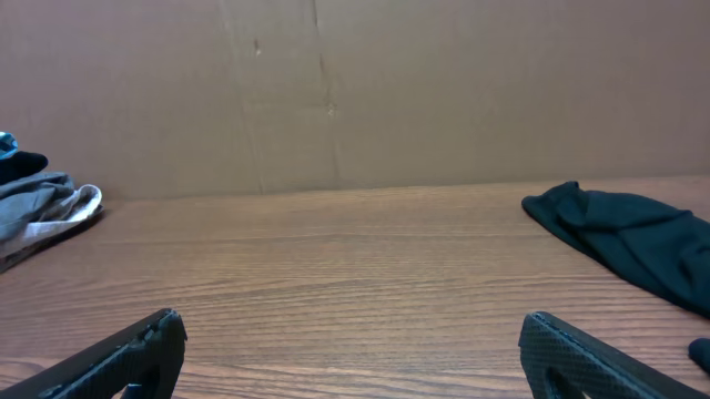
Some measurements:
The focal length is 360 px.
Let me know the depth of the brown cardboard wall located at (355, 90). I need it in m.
around 0.590m
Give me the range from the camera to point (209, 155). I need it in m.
around 0.655m
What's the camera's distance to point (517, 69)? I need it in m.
around 0.556m
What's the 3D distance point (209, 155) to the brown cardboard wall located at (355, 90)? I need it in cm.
around 29.2cm
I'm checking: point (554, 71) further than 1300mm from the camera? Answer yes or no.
no
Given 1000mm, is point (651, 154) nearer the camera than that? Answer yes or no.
yes
